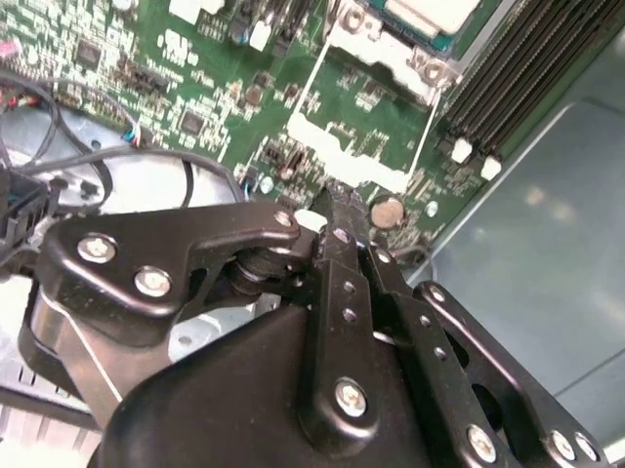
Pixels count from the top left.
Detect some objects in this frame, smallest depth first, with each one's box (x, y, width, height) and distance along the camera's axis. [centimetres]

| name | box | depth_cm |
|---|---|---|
| black memory slot | [491, 0, 134, 148] | 18.2 |
| black memory slot | [466, 1, 113, 136] | 18.3 |
| black memory slot | [479, 0, 131, 144] | 18.8 |
| black memory slot | [446, 0, 107, 123] | 19.0 |
| black cable | [0, 71, 60, 95] | 19.2 |
| green circuit board | [0, 0, 483, 248] | 20.4 |
| black cable | [59, 113, 55, 101] | 21.3 |
| black cable | [181, 161, 13, 48] | 22.9 |
| black cable | [391, 244, 47, 38] | 25.2 |

